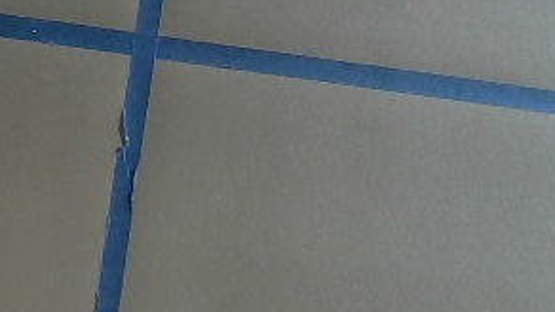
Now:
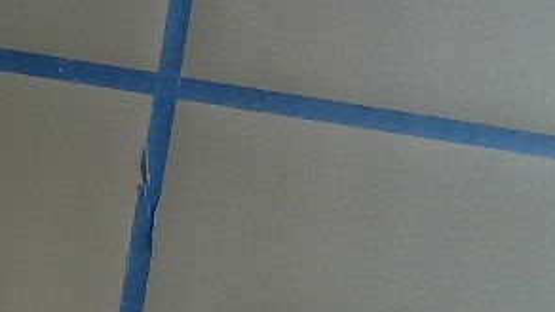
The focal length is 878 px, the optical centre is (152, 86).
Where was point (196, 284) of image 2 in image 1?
[178, 247]
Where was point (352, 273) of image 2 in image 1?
[337, 233]
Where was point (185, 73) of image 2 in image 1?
[163, 32]
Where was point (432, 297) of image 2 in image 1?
[419, 256]
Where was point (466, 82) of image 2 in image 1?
[452, 36]
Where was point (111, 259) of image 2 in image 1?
[90, 224]
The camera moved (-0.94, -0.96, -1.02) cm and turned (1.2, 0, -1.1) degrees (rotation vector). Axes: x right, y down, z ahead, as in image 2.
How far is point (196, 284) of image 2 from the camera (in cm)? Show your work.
Same point in image 1: (178, 247)
Lens distortion: small
Without the rotation = (178, 247) rotated by (-1.2, 0, 1.1) degrees = (175, 267)
Shift in x = 175 − 196 = -21 px
Pixels from centre = 175 − 152 = 23 px
Depth = (focal length × move right − pixels from centre × move ahead) / shift = (878 × (-0.94) − 23 × (-1.02)) / (-21) = (-825.32 − (-23.46)) / (-21) = -801.86 / (-21) = 38.2 cm
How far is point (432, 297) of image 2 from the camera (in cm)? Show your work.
Same point in image 1: (419, 256)
Lens distortion: small
Without the rotation = (419, 256) rotated by (-1.2, 0, 1.1) degrees = (417, 280)
Shift in y = 280 − 297 = -17 px
Pixels from centre = 280 − 86 = 194 px
Depth = (focal length × move down − pixels from centre × move ahead) / shift = (878 × (-0.96) − 194 × (-1.02)) / (-17) = (-842.88 − (-197.88)) / (-17) = -645 / (-17) = 37.9 cm
